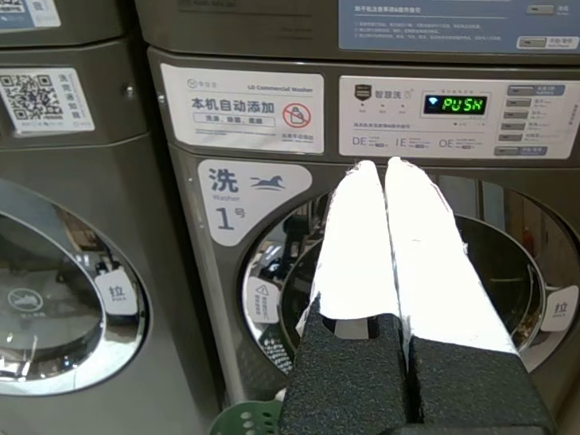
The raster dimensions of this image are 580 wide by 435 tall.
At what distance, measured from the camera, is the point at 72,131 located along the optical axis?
26.95 inches

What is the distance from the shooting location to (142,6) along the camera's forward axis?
56.7 cm

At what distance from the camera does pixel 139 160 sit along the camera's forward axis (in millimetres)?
728

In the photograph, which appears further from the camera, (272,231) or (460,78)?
(272,231)

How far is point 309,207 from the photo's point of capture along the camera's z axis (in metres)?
0.695

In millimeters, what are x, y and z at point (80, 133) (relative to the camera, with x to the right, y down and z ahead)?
(-266, -108, 688)

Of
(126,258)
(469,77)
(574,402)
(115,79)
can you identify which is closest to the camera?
(469,77)

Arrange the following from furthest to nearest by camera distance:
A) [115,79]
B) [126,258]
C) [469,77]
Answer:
1. [126,258]
2. [115,79]
3. [469,77]

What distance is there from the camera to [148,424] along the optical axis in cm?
114.9

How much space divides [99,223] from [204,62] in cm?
32.9

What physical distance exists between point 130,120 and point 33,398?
690 millimetres

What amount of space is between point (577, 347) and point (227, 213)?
64.9 centimetres

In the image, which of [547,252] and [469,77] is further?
[547,252]

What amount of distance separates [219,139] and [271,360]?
0.449 metres

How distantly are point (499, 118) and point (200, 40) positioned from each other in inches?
13.60

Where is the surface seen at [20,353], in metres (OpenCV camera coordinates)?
(-0.489, 0.247, 1.002)

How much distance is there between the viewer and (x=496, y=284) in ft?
2.521

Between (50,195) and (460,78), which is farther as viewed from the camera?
(50,195)

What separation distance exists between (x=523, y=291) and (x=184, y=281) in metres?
0.551

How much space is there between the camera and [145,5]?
56.3 centimetres

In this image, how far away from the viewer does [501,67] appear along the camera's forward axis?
533 millimetres

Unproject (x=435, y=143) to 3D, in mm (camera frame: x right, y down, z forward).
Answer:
(174, -88, 602)

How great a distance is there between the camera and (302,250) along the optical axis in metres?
0.753
